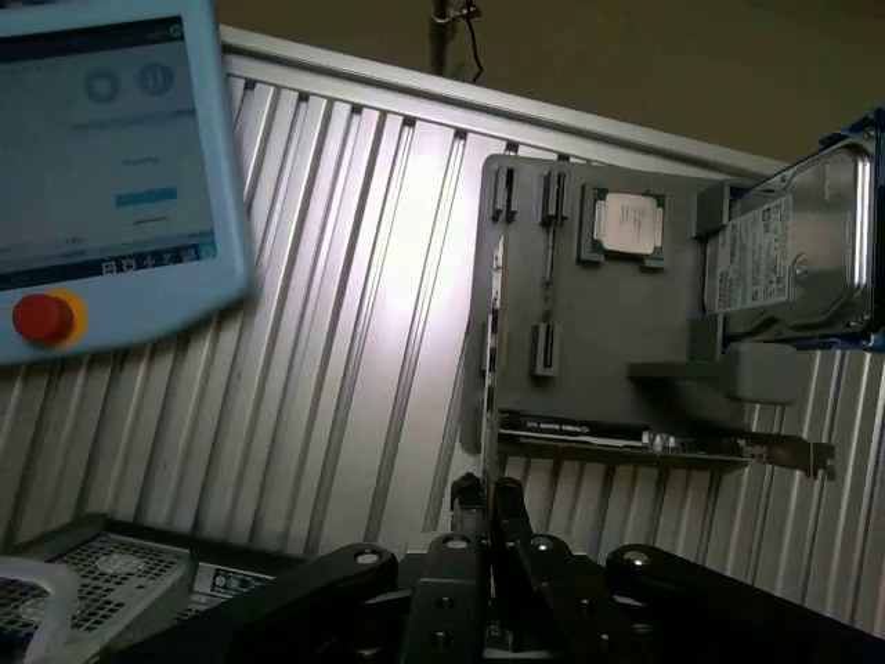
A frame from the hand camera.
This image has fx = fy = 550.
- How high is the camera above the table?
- about 391 millimeters
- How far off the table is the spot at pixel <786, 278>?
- about 107 millimeters
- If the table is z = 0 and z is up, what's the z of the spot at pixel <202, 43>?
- about 44 millimeters
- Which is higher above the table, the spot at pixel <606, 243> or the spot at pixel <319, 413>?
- the spot at pixel <606, 243>
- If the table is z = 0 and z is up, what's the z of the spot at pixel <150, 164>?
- about 36 millimeters
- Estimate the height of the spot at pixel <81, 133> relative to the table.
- about 34 millimeters
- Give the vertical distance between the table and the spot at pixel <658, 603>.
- about 296 millimeters
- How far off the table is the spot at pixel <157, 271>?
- about 37 millimeters
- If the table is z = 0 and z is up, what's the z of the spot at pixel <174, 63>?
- about 41 millimeters
